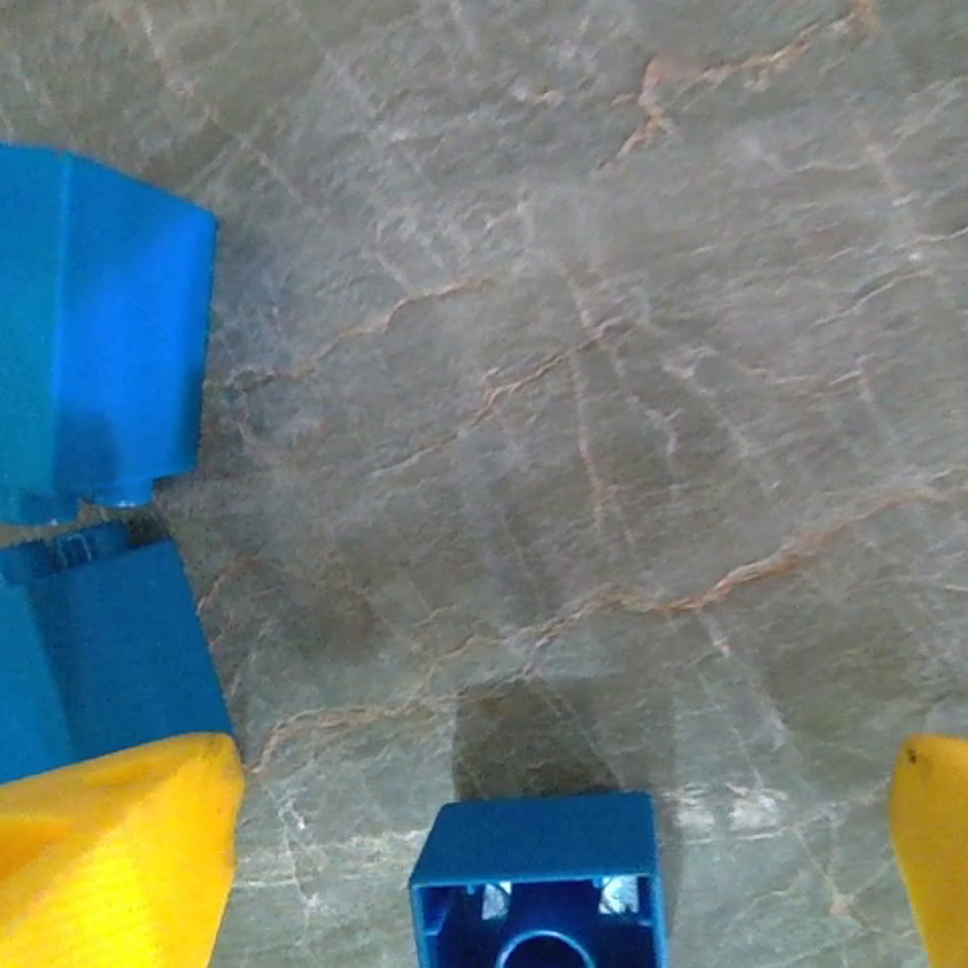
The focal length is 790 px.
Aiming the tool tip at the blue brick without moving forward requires 0.4 cm to the left and 2.4 cm down.
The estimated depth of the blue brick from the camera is 10.6 cm.
